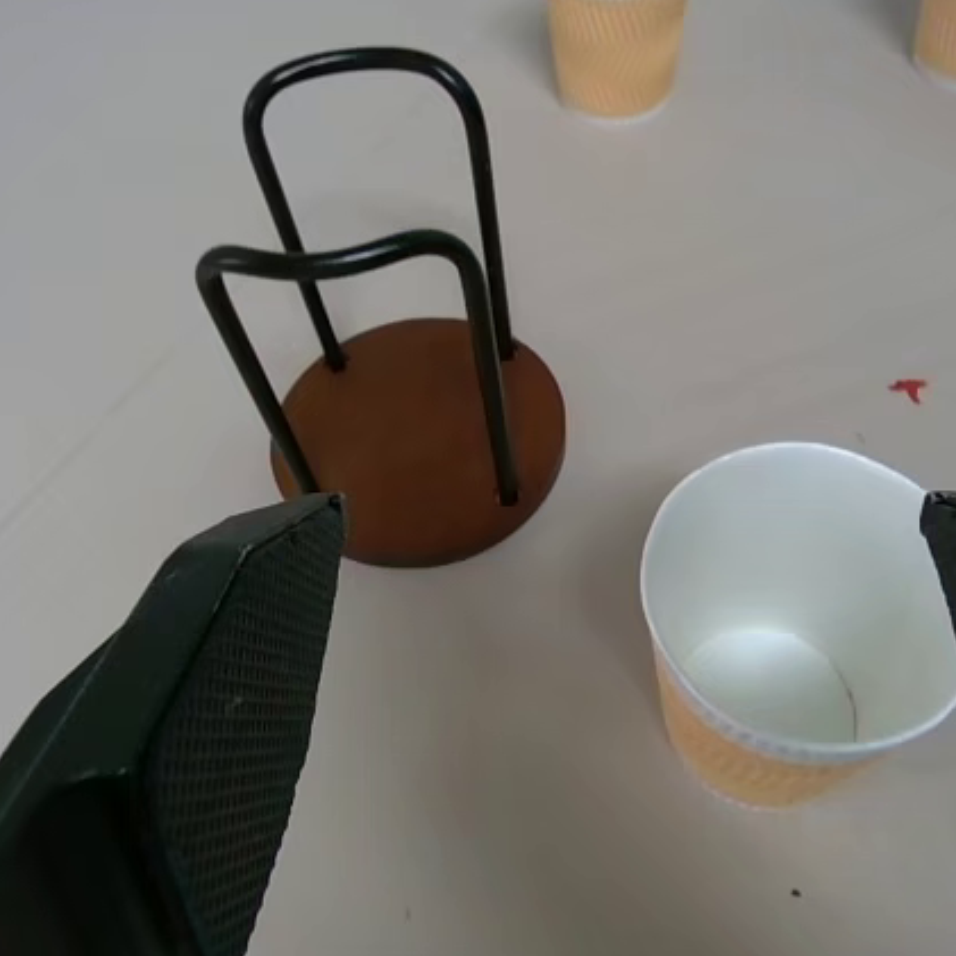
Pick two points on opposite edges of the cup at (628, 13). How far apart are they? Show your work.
Real size ≈ 5.9 cm
Endpoints: (548, 13), (684, 13)
Size in the image = 684 − 548 = 136 px
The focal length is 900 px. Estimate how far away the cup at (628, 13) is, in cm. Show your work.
Distance from the camera = focal length × real size ÷ size in the image = 900 × 5.9 ÷ 136 = 39.0 cm
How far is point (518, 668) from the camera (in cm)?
27.4
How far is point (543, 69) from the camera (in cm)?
45.0
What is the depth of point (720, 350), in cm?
34.0
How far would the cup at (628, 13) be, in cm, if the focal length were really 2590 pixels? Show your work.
Distance from the camera = focal length × real size ÷ size in the image = 2590 × 5.9 ÷ 136 = 112.4 cm
